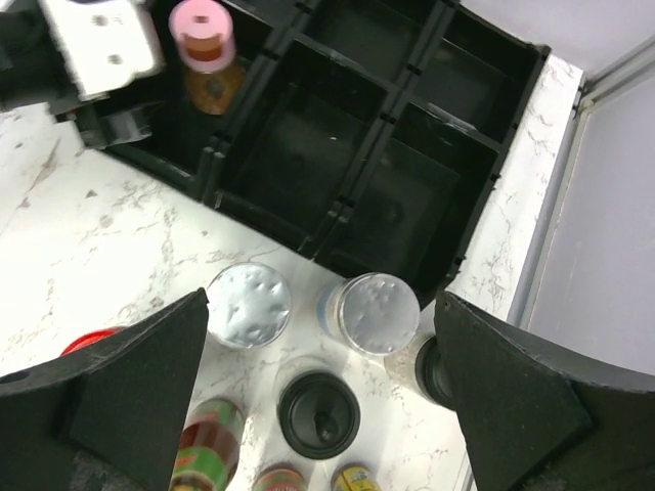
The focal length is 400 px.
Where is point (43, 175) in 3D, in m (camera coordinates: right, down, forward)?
(-0.281, -0.071, 0.394)

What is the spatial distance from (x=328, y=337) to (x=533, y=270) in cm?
26.3

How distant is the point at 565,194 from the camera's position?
51.9cm

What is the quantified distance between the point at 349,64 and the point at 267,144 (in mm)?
119

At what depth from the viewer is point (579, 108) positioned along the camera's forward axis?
53.4 cm

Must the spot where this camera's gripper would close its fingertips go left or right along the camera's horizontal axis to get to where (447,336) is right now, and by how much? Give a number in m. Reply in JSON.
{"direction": "right", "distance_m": 0.043}

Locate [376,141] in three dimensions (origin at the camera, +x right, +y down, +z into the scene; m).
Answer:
(0.047, -0.097, 0.369)

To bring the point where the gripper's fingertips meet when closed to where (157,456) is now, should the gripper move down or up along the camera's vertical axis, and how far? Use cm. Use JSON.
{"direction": "down", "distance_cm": 3.5}

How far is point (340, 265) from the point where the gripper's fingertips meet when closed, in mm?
233

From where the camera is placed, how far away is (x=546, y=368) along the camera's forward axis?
3.09 inches

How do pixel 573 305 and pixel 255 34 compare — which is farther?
pixel 573 305

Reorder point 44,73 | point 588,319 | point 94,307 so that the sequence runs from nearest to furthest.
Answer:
point 44,73
point 94,307
point 588,319

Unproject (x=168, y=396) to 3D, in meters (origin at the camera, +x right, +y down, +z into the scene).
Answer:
(-0.044, 0.042, 0.111)

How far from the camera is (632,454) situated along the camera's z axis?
0.186 feet

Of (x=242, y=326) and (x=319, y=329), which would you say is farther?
(x=319, y=329)

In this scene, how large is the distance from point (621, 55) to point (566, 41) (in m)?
0.067

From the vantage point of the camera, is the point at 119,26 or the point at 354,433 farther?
the point at 354,433

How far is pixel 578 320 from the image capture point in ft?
1.387

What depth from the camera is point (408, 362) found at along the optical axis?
0.347 metres

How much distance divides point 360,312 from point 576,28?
46.6 cm

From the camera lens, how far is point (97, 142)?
0.324m

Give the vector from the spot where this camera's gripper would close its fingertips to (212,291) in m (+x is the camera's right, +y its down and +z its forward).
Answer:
(-0.071, 0.008, 0.110)

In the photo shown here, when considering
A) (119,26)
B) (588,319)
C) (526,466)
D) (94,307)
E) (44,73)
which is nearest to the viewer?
(526,466)

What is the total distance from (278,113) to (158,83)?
13.0 cm

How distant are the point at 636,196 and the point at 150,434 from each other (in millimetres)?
496

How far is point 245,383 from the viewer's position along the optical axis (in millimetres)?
395

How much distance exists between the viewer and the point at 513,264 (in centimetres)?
45.9
